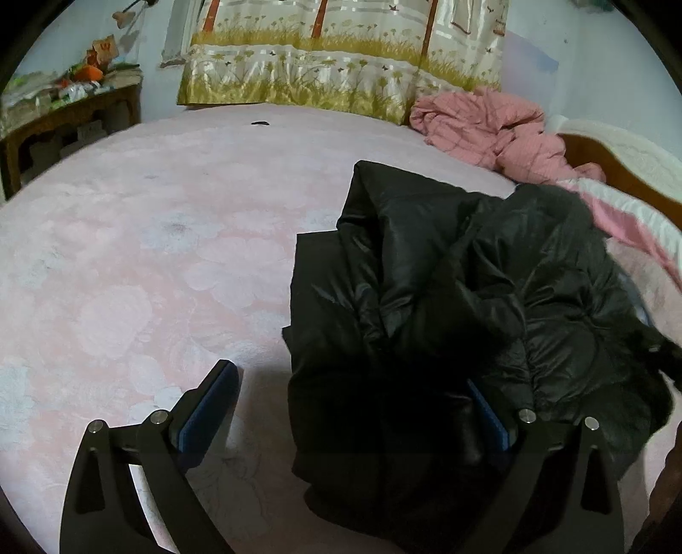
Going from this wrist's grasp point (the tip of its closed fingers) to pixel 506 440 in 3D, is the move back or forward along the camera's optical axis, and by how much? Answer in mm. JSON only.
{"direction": "back", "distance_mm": 76}

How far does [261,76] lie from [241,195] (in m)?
1.108

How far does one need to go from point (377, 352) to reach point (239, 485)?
3.54 inches

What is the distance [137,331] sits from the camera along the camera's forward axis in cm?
13.1

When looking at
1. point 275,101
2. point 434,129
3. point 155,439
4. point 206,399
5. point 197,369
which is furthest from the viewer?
point 275,101

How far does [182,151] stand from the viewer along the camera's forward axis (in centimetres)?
40.0

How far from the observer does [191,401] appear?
0.073 metres

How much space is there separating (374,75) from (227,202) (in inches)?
43.36

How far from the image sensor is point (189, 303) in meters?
0.160

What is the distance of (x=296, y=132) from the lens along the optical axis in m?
0.592

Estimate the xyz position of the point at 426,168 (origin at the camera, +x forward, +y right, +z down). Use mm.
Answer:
(542, 200, -277)

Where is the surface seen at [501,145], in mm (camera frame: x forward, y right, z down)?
(733, 594, -529)

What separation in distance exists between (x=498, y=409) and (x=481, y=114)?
3.753 feet

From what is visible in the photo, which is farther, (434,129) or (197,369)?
(434,129)

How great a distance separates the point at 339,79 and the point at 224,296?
124.9 cm

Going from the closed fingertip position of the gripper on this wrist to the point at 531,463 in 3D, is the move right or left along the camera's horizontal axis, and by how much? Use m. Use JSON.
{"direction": "right", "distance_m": 0.049}

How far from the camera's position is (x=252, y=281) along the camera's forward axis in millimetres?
188

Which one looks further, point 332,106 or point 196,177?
point 332,106

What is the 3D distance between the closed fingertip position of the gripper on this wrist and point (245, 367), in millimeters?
55

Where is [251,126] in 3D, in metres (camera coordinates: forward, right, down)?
(0.606, -0.252, -0.454)

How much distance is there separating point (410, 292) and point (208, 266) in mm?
158

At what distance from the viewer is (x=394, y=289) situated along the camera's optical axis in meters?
0.110

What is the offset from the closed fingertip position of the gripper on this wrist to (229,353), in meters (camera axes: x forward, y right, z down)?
(0.011, -0.065, 0.004)

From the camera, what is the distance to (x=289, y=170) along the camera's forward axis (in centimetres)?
37.7

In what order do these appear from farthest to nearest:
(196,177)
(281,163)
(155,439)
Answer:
(281,163) > (196,177) > (155,439)

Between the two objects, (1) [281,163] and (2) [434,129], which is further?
(2) [434,129]

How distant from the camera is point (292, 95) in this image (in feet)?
3.288
